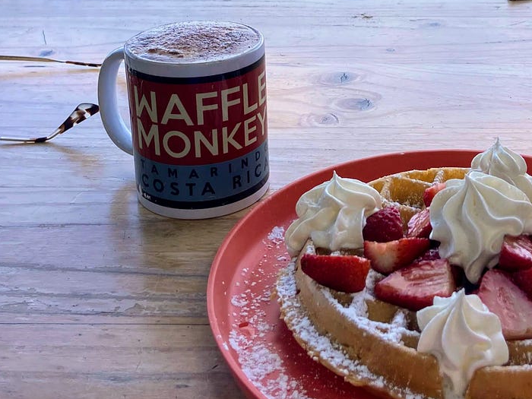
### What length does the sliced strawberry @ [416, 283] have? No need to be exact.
approx. 4 cm

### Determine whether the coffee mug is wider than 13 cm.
no

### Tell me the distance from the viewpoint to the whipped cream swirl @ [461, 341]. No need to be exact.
approx. 48 cm

